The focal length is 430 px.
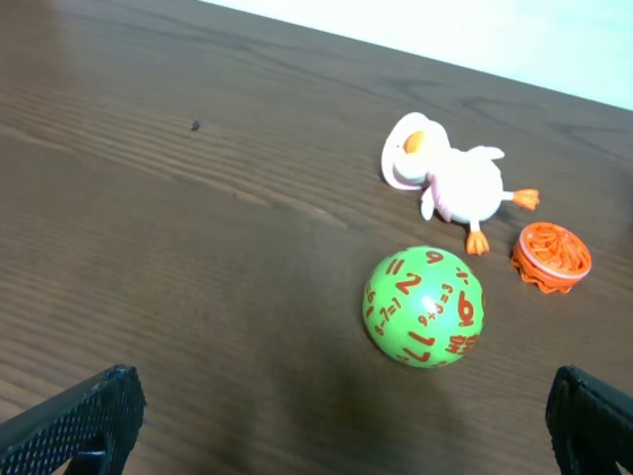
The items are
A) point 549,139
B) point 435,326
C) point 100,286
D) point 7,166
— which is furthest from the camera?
point 549,139

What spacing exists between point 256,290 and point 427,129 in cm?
18.2

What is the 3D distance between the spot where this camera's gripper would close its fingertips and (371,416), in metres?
0.146

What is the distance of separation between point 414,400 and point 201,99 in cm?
33.2

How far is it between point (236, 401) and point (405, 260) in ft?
0.374

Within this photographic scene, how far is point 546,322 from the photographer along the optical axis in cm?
28.1

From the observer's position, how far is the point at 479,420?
230mm

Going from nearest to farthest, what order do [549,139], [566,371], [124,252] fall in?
1. [566,371]
2. [124,252]
3. [549,139]

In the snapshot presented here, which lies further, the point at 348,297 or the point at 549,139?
the point at 549,139

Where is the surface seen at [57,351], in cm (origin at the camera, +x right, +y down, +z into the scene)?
(-13.6, 6.0, 23.1)

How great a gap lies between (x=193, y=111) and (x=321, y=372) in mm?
278

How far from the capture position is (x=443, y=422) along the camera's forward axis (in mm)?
227

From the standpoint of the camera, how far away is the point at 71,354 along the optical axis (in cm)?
23.0

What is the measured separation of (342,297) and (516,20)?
1.445 ft

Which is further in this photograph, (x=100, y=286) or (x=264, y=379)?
(x=100, y=286)

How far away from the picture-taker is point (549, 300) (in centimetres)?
29.5

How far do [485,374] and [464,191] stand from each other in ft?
0.434

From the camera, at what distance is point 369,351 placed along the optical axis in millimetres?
251

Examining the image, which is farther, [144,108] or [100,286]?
[144,108]

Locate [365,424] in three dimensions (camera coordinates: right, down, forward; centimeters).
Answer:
(2.6, 9.8, 22.2)

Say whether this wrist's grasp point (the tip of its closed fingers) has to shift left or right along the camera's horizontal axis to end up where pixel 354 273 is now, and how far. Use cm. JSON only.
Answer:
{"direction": "right", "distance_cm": 2.2}

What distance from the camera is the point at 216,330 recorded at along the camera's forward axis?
25.0 centimetres

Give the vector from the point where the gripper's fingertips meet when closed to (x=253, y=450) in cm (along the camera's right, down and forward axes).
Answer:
(-3.4, 6.9, 11.3)

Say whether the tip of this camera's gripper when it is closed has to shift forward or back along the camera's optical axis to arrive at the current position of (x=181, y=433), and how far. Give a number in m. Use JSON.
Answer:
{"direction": "forward", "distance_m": 0.114}

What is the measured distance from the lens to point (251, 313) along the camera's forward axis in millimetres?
260

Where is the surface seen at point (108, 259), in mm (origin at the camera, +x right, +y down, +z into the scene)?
(-130, 14, 276)

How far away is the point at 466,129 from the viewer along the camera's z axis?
44.3 centimetres
